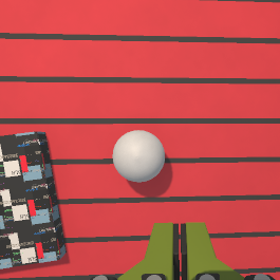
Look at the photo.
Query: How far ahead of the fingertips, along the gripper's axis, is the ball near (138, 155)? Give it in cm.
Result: 18.3 centimeters
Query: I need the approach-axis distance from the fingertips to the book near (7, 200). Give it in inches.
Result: 7.4 inches
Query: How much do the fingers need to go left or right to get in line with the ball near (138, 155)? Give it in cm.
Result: 4.4 centimeters left
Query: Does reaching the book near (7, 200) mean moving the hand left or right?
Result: Left
